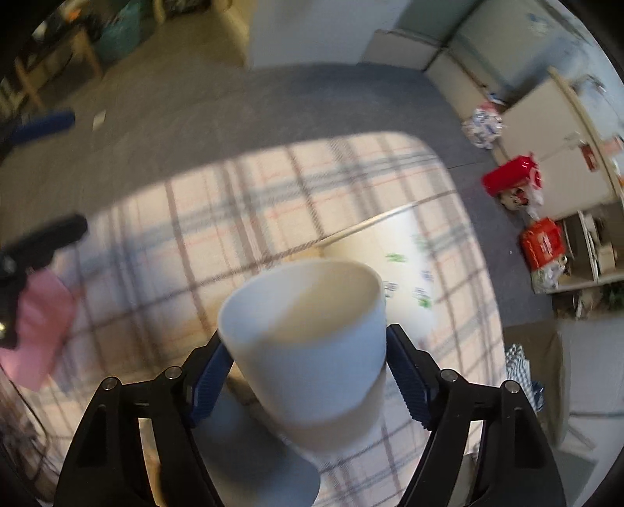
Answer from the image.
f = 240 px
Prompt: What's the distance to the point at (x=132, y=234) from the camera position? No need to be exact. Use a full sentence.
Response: The depth of the point at (x=132, y=234) is 15 cm.

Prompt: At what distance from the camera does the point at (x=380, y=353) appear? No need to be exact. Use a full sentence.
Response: Relative to the camera, the point at (x=380, y=353) sits at a depth of 9 cm.

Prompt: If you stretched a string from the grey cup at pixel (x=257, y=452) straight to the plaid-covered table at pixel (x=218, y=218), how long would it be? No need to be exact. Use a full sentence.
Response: The distance from the grey cup at pixel (x=257, y=452) to the plaid-covered table at pixel (x=218, y=218) is 18 cm.

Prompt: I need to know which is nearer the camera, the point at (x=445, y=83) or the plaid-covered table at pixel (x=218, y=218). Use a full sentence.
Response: Looking at the point at (x=445, y=83) and the plaid-covered table at pixel (x=218, y=218), what sits nearer the lens is the plaid-covered table at pixel (x=218, y=218).

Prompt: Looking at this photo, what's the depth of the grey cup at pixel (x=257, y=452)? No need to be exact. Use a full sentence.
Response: The grey cup at pixel (x=257, y=452) lies at roughly 14 cm from the camera.

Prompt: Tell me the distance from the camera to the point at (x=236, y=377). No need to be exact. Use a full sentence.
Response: The point at (x=236, y=377) appears at a camera distance of 15 cm.

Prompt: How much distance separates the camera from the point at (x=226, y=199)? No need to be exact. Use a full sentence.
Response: In this image, the depth of the point at (x=226, y=199) is roughly 17 cm.

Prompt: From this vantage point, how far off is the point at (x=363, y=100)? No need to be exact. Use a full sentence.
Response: From where the picture was taken, the point at (x=363, y=100) is about 91 cm away.

